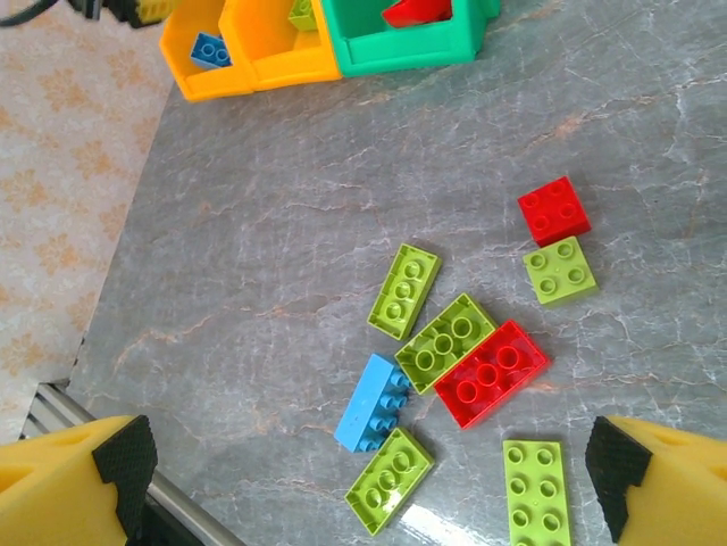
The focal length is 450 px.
Tapping the red lego near [506, 361] on its right edge sends it which way, away from the centre or toward the centre of the image?
[A] away from the centre
[B] toward the centre
[B] toward the centre
Suppose the red lego near [506, 361] gets nudged to the right in the picture; would it end up more centred?
[A] yes
[B] no
[B] no
